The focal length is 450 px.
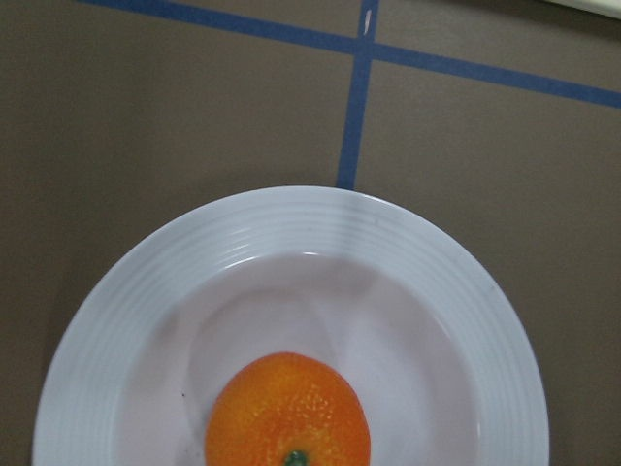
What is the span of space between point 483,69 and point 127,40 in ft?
0.654

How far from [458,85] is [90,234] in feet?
0.706

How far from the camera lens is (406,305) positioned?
212 mm

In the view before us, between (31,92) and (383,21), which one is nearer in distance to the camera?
(31,92)

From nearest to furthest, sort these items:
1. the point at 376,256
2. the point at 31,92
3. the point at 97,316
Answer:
1. the point at 97,316
2. the point at 376,256
3. the point at 31,92

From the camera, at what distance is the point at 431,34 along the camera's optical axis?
0.261 m

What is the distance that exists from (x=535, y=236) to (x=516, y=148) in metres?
0.051

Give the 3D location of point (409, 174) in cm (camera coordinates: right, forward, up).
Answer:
(5.5, 24.9, 3.4)

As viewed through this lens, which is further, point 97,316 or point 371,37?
point 371,37

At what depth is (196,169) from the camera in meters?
0.236

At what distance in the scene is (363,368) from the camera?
0.221 m

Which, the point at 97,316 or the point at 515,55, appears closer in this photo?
the point at 97,316

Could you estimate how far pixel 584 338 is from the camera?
249 mm

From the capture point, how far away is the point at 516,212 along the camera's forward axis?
254 millimetres

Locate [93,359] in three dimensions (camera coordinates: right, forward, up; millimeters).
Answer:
(-89, 186, -51)

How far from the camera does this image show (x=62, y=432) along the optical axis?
18.1 cm

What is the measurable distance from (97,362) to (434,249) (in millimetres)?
153

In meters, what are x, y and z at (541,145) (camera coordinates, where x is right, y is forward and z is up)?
(0.133, 0.261, 0.052)

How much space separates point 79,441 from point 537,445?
19.7cm

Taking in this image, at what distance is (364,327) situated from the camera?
0.219 m

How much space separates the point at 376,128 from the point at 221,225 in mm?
107

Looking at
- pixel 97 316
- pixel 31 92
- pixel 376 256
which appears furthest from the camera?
pixel 31 92

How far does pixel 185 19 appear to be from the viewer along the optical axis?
245 mm
